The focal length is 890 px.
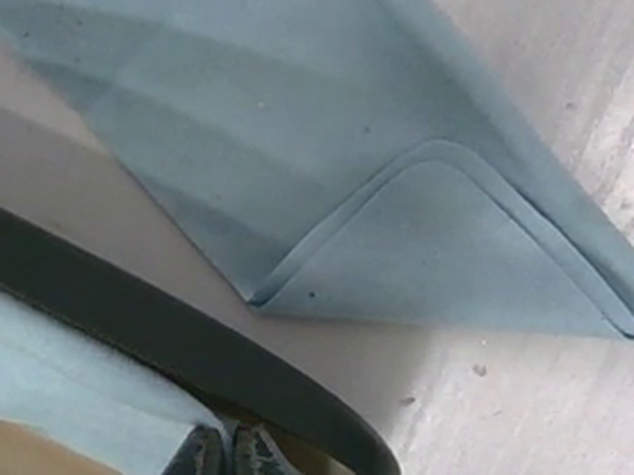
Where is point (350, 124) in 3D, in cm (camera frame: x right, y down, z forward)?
(0.6, -2.2, 17.8)

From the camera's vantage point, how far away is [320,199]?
0.183 metres

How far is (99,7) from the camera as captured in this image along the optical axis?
0.593ft

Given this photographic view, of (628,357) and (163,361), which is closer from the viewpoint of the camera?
(163,361)

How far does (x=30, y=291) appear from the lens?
151mm

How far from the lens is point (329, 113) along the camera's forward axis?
7.01 inches

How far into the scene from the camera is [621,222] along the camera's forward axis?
0.174 meters

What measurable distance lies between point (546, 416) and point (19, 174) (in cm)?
12.4

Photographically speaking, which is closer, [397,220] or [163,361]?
[163,361]

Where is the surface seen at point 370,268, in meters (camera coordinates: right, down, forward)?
(0.011, 0.007, 0.182)

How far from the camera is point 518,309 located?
17.9cm

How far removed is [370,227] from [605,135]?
46mm

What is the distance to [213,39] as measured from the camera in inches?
7.01

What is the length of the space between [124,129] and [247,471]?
9.4 cm

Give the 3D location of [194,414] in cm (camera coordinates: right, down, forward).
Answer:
(-2.1, 3.1, 15.1)

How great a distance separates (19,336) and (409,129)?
0.084 meters

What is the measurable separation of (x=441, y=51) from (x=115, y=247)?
0.262 feet

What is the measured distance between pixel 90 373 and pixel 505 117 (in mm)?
90

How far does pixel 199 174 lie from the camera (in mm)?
186

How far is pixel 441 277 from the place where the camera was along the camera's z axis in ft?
0.591
